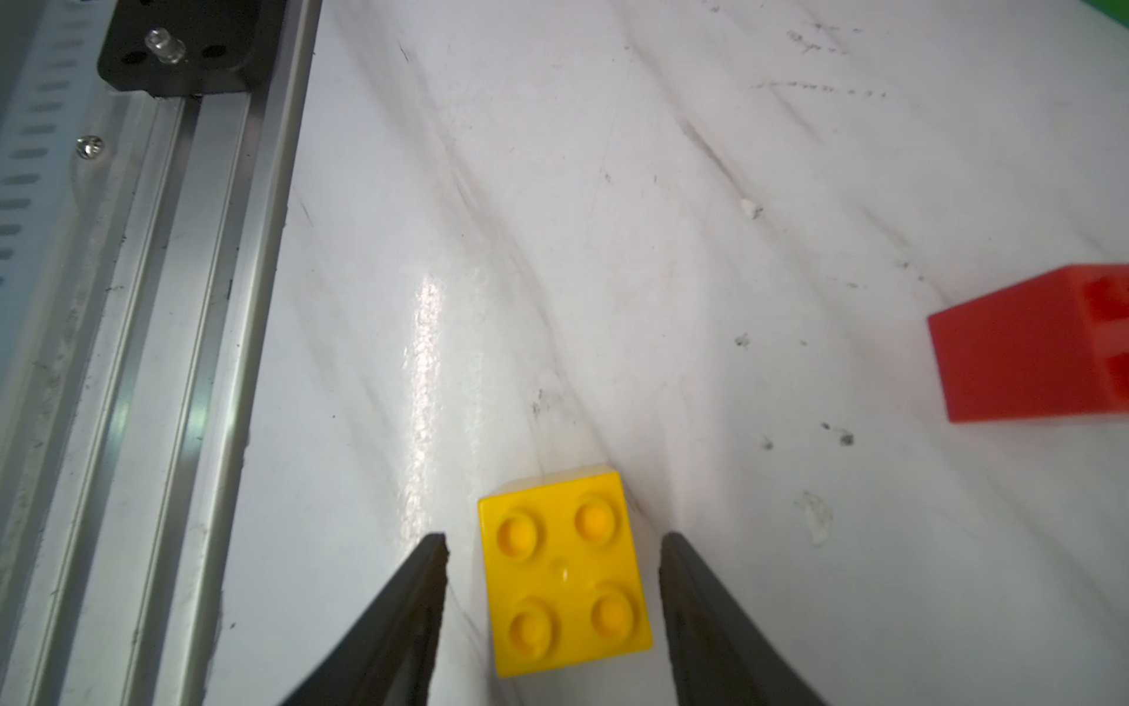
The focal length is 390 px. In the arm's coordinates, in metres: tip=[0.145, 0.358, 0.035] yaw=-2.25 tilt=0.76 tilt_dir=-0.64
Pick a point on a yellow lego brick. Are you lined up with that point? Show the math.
Yellow lego brick: at (565, 571)
Going straight down, the gripper lands at: (553, 563)
Offset right in the image: about 0.003 m
Offset up in the image: about 0.000 m
Image right, in the arm's axes = (cos(yaw), sin(yaw)) = (cos(-2.25), sin(-2.25)) = (-0.628, -0.778)
Image up, in the arm's axes = (-sin(yaw), cos(yaw)) = (0.778, -0.628)
Move = offset right * image right + offset up * image up = 0.003 * (-0.628, -0.778) + 0.000 * (0.778, -0.628) = (-0.002, -0.002) m
Goal = tip + move = (0.145, 0.358) + (-0.002, -0.002) = (0.143, 0.356) m
Length of the move = sqrt((-0.002)^2 + (-0.002)^2) = 0.003 m
Lined up (within 0.02 m)? 0.003 < 0.02, so yes
